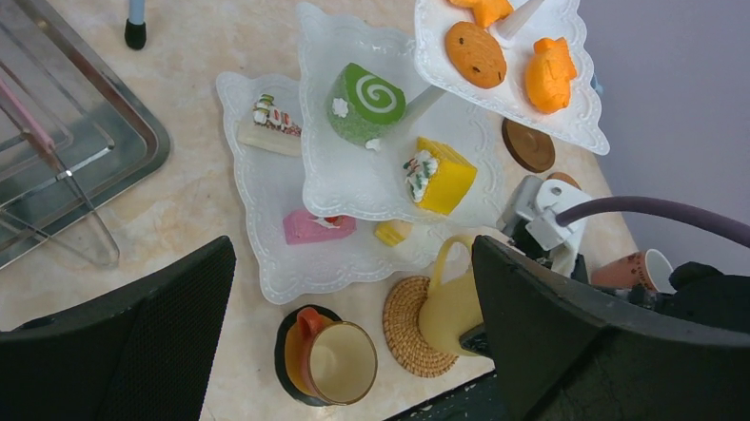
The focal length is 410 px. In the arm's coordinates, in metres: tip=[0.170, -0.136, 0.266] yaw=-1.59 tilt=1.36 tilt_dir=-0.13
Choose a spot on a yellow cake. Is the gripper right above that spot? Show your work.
Yellow cake: pixel (440, 178)
Where the gripper would land: (215, 332)
Offset right in the picture ≈ 0.118 m
Offset up in the picture ≈ 0.100 m
Picture right, in the arm's axes = (cos(yaw), sin(yaw)) = (cos(-1.59), sin(-1.59)) = (-0.019, -1.000)
Picture up, in the arm's axes = (-sin(yaw), cos(yaw)) = (1.000, -0.019)
Move = offset right × picture right + offset up × picture up = 0.118 × (-0.019, -1.000) + 0.100 × (1.000, -0.019) = (0.098, -0.120) m
Target = tip + move = (0.170, -0.136) + (0.098, -0.120) = (0.268, -0.256) m
Length of the move = √(0.098² + (-0.120)²) = 0.155 m
Lined up (within 0.02 m)? 0.155 ≥ 0.02, so no
